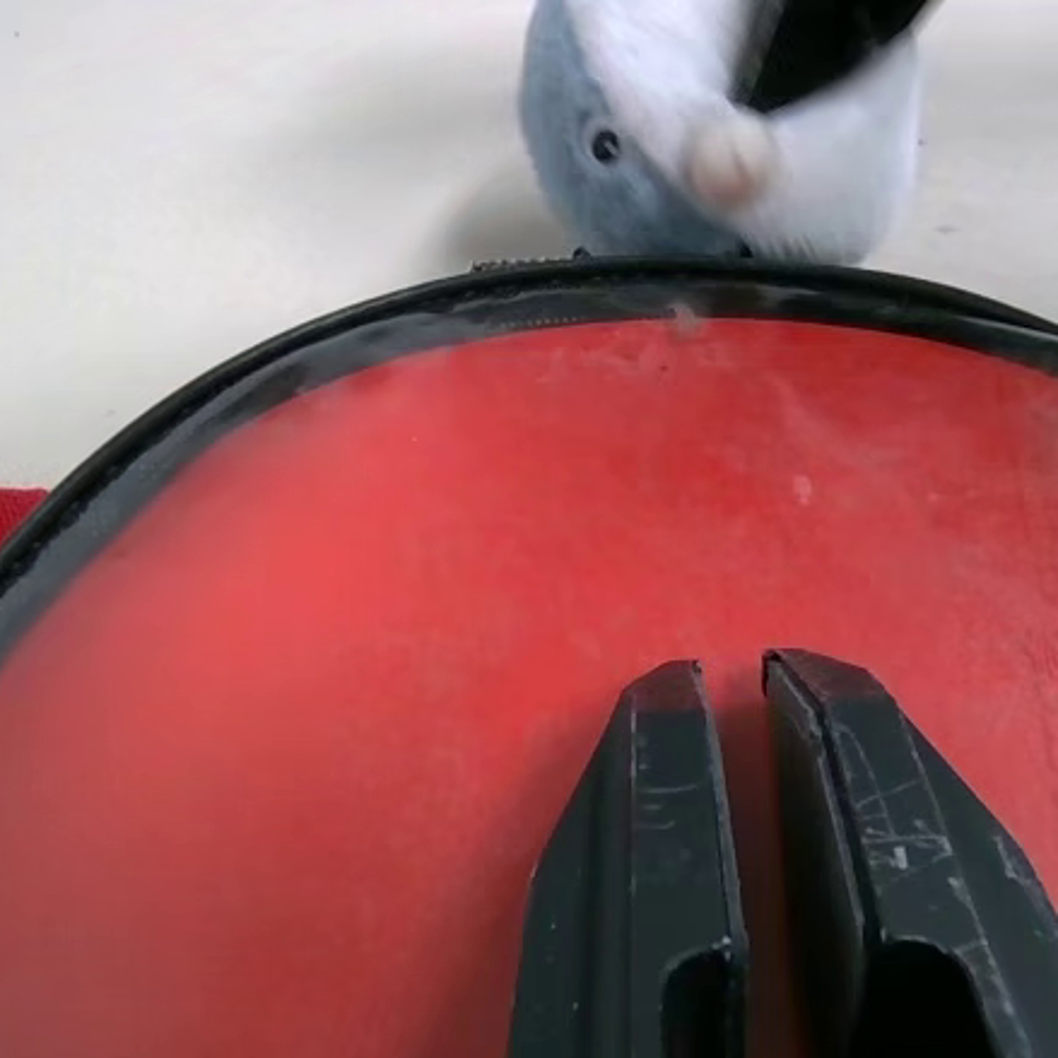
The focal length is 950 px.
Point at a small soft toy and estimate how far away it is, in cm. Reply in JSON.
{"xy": [695, 126], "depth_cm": 14.9}
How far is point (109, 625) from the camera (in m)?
0.12
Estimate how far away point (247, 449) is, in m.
0.14
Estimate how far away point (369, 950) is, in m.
0.09
